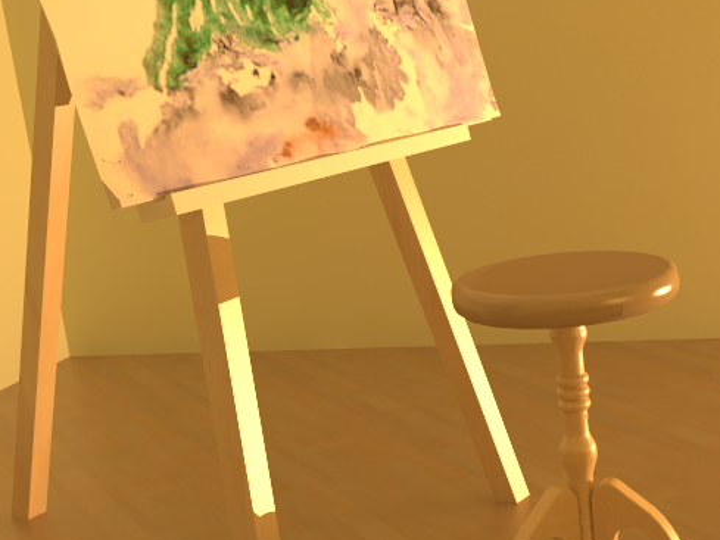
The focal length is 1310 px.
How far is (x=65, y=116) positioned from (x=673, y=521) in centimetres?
135

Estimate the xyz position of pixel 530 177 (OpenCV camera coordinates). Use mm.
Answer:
(479, -260, 3667)

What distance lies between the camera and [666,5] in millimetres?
3443

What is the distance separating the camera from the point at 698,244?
3539mm

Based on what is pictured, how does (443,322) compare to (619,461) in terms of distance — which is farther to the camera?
(619,461)

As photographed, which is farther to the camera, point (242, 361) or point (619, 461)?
point (619, 461)

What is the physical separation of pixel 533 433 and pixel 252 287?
134 centimetres

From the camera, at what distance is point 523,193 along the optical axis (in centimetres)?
368

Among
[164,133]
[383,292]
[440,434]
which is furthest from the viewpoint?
[383,292]

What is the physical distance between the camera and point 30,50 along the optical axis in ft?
13.5

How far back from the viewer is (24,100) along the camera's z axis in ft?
13.7

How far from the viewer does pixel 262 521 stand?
6.49 feet

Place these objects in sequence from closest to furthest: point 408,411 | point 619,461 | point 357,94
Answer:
1. point 357,94
2. point 619,461
3. point 408,411

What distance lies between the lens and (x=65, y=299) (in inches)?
168

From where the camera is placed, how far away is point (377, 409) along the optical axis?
330 cm

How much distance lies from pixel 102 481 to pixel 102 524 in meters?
0.29

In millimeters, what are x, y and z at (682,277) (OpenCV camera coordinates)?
(895, 17, 3574)

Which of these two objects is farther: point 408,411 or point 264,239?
point 264,239

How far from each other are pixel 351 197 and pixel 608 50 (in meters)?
0.86

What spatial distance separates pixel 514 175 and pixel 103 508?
1.51 m

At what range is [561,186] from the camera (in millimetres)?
3640

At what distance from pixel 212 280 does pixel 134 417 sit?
63.4 inches

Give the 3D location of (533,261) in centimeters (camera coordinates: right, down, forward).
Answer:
(28, -1, 210)
